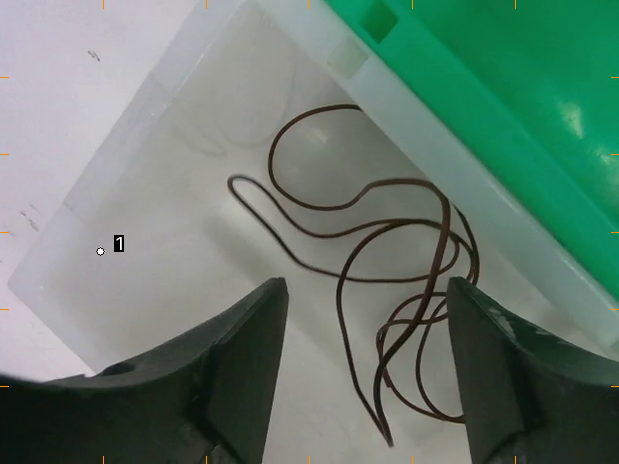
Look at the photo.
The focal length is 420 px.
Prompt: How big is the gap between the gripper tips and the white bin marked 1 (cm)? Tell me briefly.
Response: Close to 14.6 cm.

